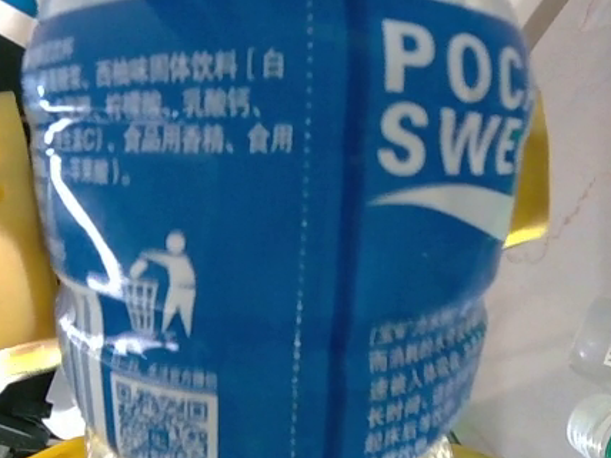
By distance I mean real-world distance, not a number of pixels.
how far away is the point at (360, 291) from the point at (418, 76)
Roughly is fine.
Roughly 1 inch in a straight line.
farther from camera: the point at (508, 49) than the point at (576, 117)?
No
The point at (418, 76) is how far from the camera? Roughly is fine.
Around 2 inches.
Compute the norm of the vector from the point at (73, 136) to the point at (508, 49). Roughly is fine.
Just about 2 inches.
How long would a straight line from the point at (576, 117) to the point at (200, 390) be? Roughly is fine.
They're about 21 inches apart.
